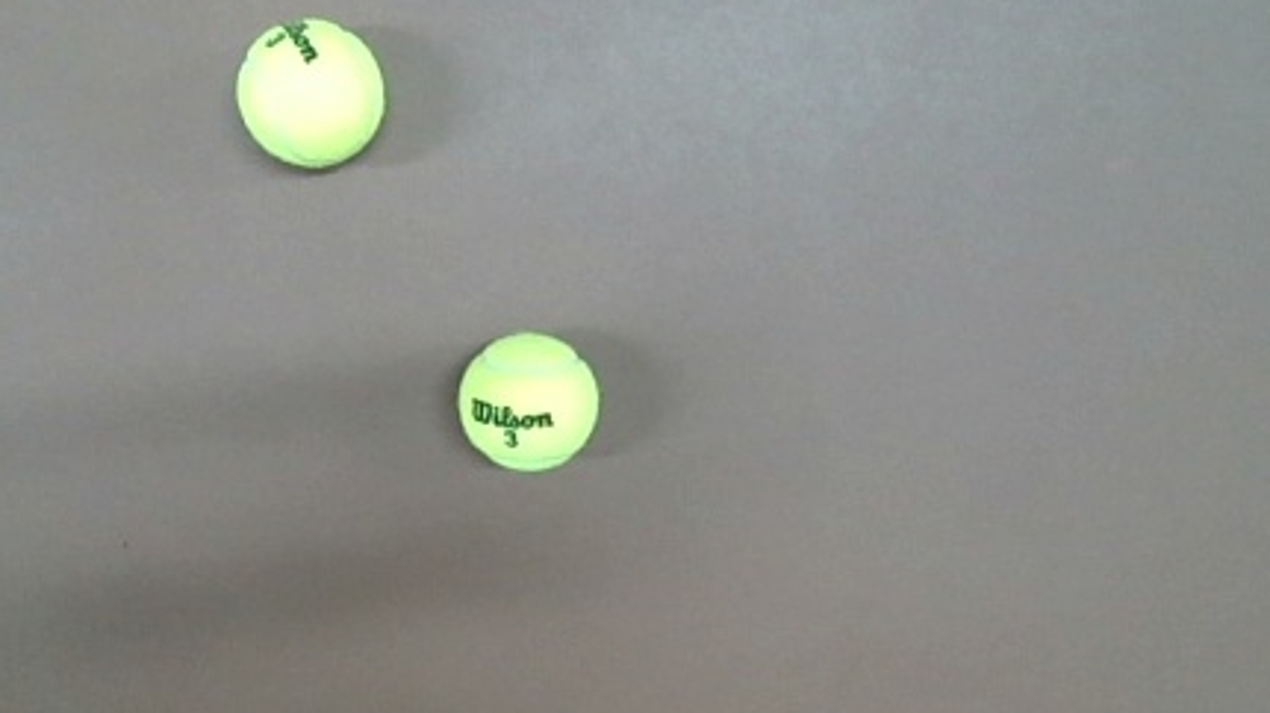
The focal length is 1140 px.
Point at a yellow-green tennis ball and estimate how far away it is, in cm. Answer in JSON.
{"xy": [528, 390], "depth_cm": 54.2}
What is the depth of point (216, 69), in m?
0.572
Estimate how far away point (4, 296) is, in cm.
59.7
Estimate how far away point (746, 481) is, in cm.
61.4
